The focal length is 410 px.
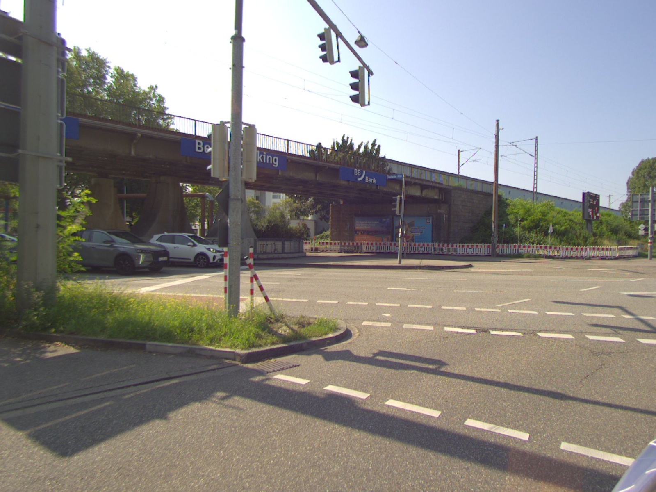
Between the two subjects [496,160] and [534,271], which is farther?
[496,160]

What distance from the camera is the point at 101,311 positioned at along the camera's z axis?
21.1 ft

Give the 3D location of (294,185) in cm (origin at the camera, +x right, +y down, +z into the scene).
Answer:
(-259, -453, 3178)

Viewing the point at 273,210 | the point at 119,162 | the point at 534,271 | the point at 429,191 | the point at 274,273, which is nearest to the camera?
the point at 274,273

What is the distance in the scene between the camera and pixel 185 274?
14.7m

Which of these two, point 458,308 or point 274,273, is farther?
point 274,273

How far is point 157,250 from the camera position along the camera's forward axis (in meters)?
15.4

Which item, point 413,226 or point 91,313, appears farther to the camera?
point 413,226

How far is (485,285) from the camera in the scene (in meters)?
12.2

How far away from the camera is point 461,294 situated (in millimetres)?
10253

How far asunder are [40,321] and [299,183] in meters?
25.9

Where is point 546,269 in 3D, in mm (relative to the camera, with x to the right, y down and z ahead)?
(9689, 1027, 17821)

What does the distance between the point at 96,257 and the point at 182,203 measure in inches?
1835

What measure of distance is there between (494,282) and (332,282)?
5284mm

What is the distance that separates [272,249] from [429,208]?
21.2m

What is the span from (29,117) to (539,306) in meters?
10.1

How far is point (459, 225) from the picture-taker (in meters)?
39.2

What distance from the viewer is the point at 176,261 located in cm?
1821

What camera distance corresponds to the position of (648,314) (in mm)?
7766

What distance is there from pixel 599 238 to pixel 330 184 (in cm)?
2775

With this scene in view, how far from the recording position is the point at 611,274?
15776 mm

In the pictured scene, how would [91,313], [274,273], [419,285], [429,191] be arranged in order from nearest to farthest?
[91,313] → [419,285] → [274,273] → [429,191]

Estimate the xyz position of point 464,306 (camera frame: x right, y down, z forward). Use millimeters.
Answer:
(2918, 1239, 8667)
